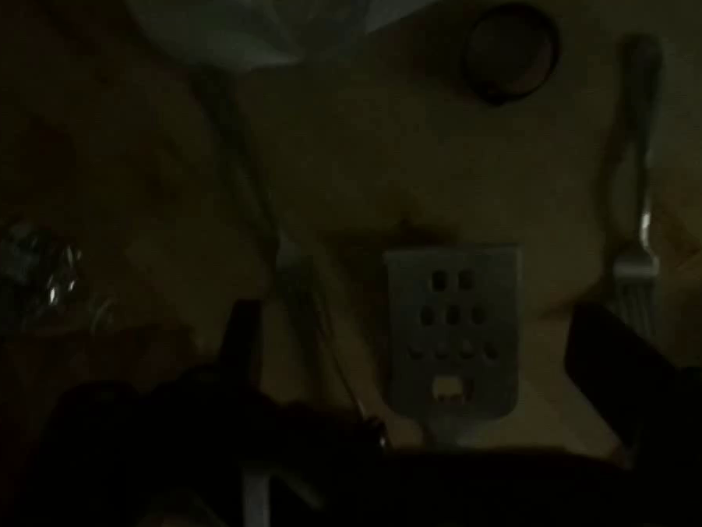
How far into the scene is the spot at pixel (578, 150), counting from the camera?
389 millimeters.
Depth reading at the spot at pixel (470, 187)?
396 millimeters.
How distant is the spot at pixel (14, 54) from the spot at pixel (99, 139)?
94 millimeters.
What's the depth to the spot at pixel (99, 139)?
414 millimeters.
